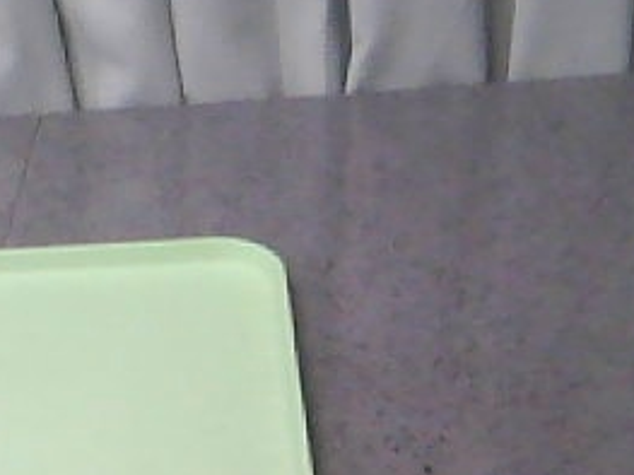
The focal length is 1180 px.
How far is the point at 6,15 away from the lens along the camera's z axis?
0.72 meters

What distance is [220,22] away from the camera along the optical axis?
2.433 feet

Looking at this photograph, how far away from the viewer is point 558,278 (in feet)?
1.84

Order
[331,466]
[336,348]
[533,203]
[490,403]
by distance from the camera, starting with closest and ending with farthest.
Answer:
[331,466], [490,403], [336,348], [533,203]

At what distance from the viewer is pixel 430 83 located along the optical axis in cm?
77.1

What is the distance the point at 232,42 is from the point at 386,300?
0.875 feet

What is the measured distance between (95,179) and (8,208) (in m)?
0.06

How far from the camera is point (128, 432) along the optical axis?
17.90 inches

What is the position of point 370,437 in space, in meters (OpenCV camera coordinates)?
(0.020, 0.077, 0.459)

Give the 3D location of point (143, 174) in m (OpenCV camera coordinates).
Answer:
(-0.097, -0.035, 0.661)

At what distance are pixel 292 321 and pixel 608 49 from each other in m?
0.35

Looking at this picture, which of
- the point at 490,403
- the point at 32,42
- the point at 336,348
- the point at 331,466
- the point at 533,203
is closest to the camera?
the point at 331,466

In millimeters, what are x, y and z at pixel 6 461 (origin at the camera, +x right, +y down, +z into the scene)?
(-118, 85, 437)

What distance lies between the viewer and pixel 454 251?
0.58 meters

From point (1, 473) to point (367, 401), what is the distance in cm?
14.8

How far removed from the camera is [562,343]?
515 millimetres

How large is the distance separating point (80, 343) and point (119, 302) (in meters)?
0.04

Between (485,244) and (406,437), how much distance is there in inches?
6.08

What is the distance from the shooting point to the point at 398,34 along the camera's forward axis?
0.76 metres

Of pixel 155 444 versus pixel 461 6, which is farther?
pixel 461 6

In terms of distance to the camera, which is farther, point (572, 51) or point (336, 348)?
point (572, 51)

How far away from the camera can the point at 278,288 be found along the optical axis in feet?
1.76

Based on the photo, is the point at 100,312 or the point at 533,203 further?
the point at 533,203
